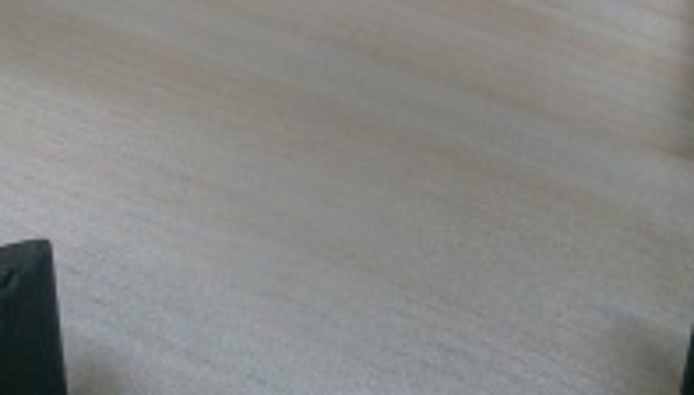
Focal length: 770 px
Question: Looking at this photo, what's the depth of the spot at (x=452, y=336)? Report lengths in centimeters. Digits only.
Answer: 10.7

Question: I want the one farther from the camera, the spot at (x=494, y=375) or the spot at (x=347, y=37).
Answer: spot at (x=347, y=37)

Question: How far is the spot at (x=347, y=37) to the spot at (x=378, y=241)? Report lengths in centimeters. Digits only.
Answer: 4.0

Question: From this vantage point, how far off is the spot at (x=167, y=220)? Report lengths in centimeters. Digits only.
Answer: 11.4

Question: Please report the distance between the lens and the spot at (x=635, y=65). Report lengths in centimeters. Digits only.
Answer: 13.3

